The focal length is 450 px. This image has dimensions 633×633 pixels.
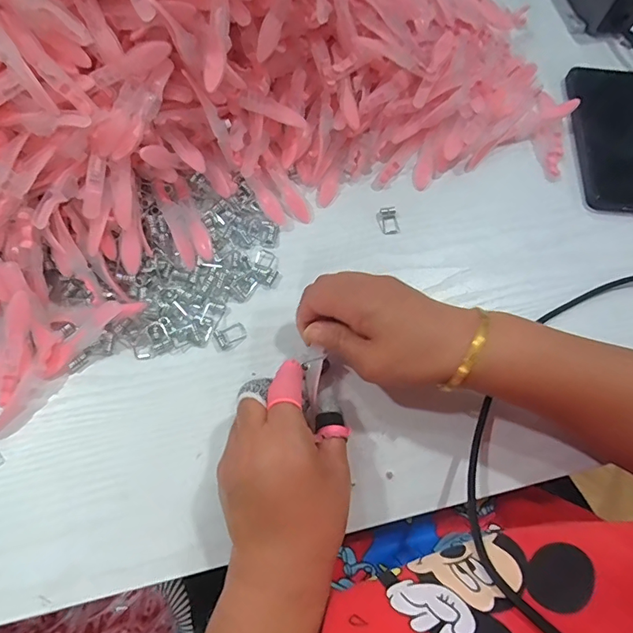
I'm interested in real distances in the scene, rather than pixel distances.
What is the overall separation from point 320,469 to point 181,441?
11.5 cm

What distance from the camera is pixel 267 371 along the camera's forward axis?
1.096 ft

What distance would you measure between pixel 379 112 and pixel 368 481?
0.978 feet

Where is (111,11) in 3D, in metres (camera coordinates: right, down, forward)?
(-0.139, -0.207, 0.308)

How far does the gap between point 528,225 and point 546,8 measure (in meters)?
0.282

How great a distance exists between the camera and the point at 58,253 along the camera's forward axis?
316 mm

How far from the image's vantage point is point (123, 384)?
0.324 m

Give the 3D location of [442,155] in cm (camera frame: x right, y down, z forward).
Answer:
(11.0, -14.1, 39.7)

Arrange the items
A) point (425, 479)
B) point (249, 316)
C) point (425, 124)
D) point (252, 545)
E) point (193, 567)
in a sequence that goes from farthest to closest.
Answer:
point (425, 124)
point (249, 316)
point (425, 479)
point (193, 567)
point (252, 545)

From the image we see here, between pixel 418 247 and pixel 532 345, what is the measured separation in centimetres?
13.8

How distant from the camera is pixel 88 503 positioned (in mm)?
298

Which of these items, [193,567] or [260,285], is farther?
[260,285]

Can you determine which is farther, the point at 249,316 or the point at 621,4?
the point at 621,4

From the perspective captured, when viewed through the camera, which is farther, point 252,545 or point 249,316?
point 249,316

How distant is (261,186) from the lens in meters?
0.369

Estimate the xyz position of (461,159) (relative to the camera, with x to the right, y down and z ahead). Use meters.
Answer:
(0.131, -0.142, 0.412)

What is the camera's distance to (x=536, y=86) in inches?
17.37

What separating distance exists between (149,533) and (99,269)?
0.185 meters

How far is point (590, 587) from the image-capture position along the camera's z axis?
207mm

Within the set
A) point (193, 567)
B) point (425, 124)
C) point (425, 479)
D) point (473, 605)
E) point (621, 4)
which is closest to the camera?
point (473, 605)

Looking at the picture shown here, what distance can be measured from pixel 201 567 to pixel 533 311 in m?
0.308

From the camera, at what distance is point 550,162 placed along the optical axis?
41.4 cm

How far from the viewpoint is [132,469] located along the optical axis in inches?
12.00
